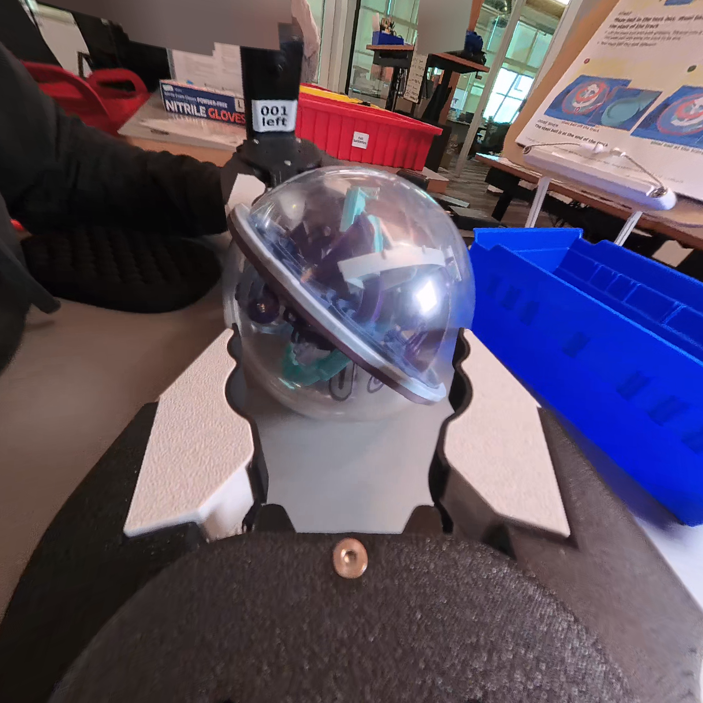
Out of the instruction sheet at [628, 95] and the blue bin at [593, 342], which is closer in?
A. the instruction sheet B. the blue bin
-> B.
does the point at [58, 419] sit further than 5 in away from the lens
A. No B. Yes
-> B.
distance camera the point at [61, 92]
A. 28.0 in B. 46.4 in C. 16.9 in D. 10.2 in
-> A.
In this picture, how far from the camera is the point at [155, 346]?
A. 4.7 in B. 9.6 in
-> B.
